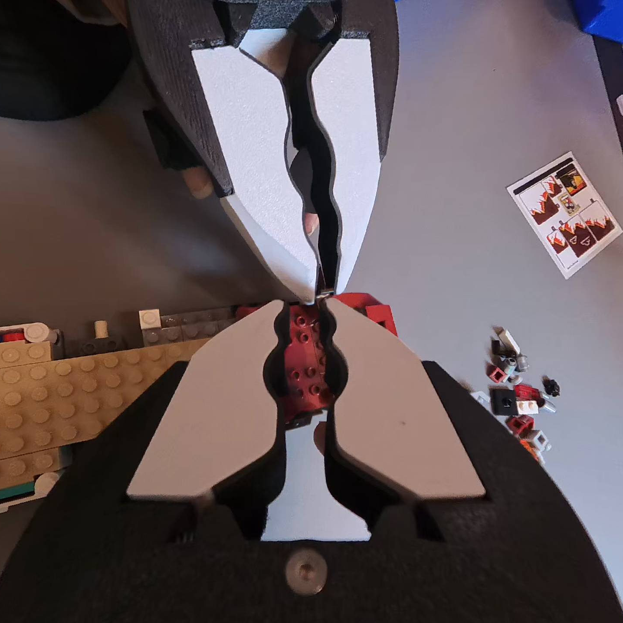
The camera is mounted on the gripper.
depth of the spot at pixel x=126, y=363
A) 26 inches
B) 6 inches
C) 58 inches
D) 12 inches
B

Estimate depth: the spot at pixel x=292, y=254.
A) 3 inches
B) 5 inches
B

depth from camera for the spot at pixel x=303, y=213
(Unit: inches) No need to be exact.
5 inches.

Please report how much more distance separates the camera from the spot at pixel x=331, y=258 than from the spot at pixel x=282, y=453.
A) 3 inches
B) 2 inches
A

